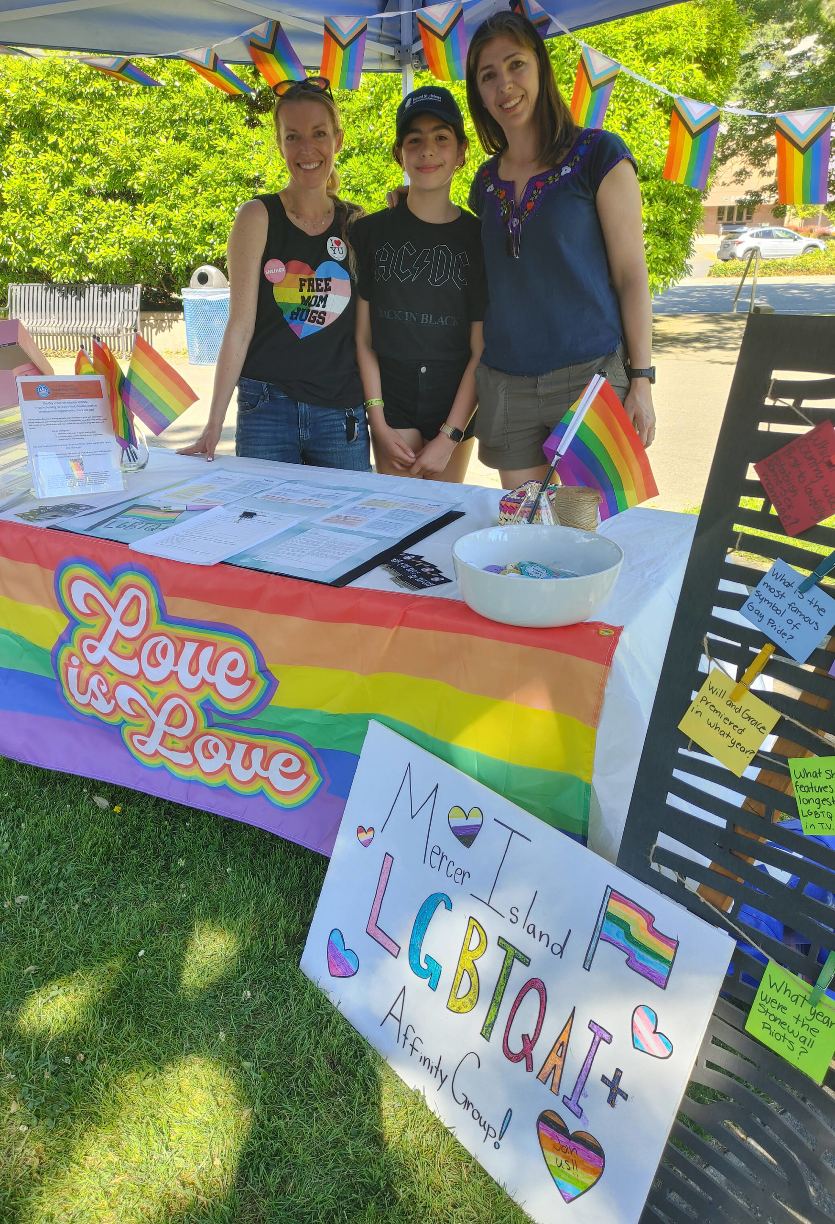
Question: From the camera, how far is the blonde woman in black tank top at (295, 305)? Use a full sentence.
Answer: The distance from the camera to the blonde woman in black tank top at (295, 305) is 2.27 m.

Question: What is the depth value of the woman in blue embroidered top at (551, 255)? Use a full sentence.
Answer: Relative to the camera, the woman in blue embroidered top at (551, 255) sits at a depth of 1.94 m.

